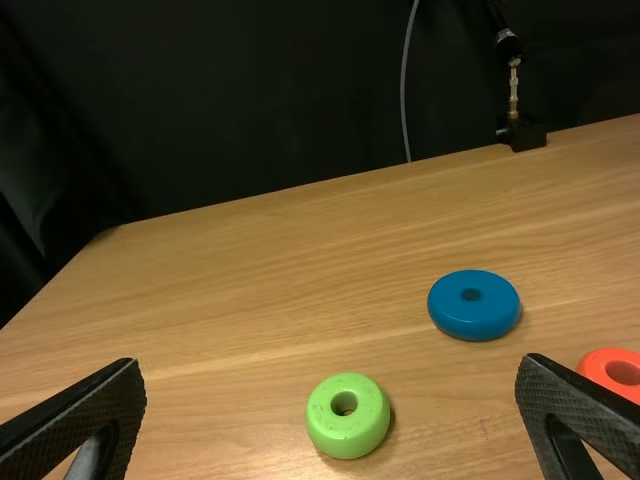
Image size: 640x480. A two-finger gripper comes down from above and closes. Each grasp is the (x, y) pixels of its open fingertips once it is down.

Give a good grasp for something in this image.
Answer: [[414, 309], [535, 311]]

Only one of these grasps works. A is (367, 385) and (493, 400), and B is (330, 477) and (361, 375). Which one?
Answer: B

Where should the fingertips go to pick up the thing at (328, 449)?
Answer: [[292, 439], [405, 403]]

